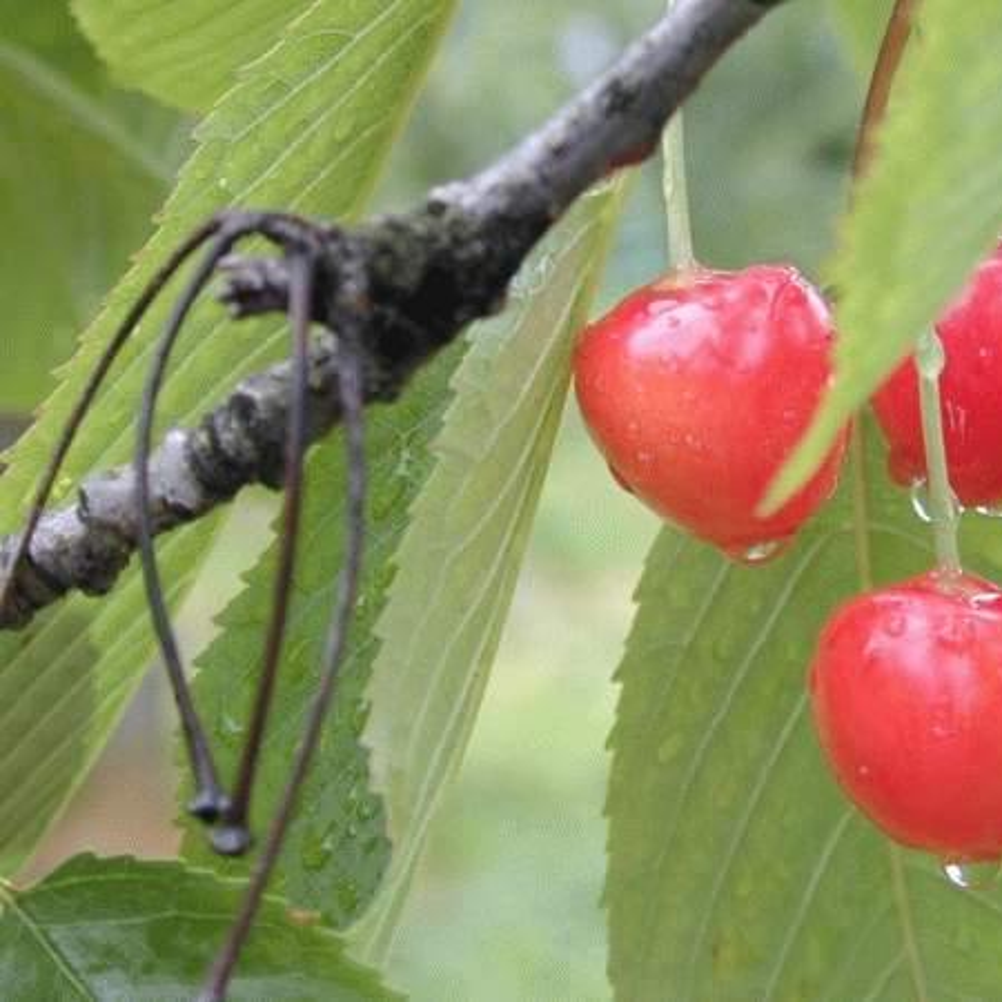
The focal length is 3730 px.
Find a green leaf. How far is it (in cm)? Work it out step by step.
Location: (470, 539)
Edge pixels: (364, 954), (604, 185)
Span in the image = sqrt((604 - 364)^2 + (954 - 185)^2) = 806 px
Real span ≈ 6.1 cm
Distance from the camera = focal length * real span / span in the image = 3730 * 6.1 / 806 = 28.2 cm
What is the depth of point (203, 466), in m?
0.254
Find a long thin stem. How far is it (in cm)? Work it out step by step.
Location: (283, 575)
Edge pixels: (239, 851), (306, 254)
Span in the image = sqrt((306 - 239)^2 + (851 - 254)^2) = 601 px
Real span ≈ 3.6 cm
Distance from the camera = focal length * real span / span in the image = 3730 * 3.6 / 601 = 22.3 cm
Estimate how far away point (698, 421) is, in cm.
27.1
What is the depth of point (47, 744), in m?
0.327
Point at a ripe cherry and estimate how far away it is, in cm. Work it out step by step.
Location: (711, 399)
Edge pixels: (693, 270), (735, 557)
Span in the image = sqrt((735 - 693)^2 + (557 - 270)^2) = 290 px
Real span ≈ 2.1 cm
Distance from the camera = focal length * real span / span in the image = 3730 * 2.1 / 290 = 27.0 cm
